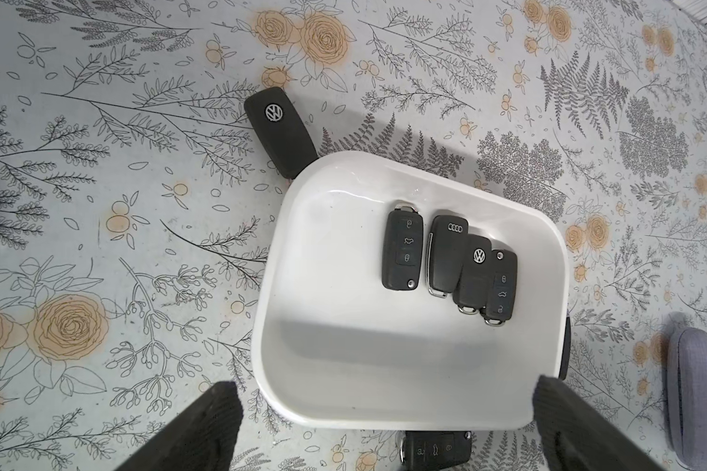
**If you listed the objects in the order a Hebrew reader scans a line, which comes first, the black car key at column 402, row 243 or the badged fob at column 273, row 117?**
The black car key

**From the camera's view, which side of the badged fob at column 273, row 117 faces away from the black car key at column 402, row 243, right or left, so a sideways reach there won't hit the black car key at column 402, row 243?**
Left

